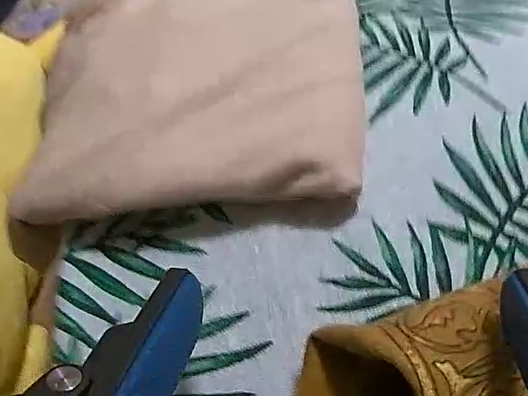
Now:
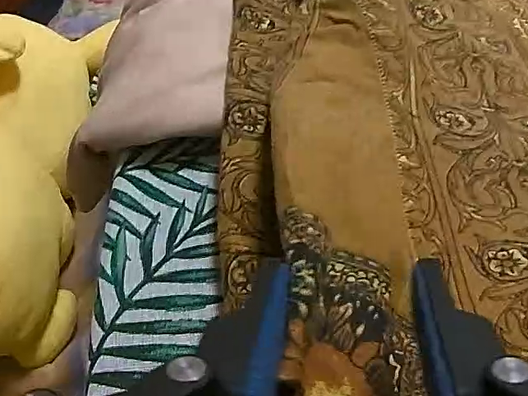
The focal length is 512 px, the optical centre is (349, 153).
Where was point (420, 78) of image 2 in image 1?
moved
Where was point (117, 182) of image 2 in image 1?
[64, 265]
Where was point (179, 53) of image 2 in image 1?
[128, 89]
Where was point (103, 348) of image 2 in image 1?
out of view
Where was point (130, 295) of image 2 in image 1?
out of view
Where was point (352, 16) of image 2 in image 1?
moved
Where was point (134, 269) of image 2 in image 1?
out of view
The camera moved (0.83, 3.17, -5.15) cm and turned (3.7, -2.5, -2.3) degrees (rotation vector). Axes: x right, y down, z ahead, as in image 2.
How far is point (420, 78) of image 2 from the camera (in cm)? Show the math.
Same point in image 1: it moved, so can't triangulate
Estimated depth ≈ 22.6 cm
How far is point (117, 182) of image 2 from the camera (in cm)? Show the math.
Same point in image 1: (64, 265)
Lens distortion: too large to triangulate
Estimated depth ≈ 20.0 cm
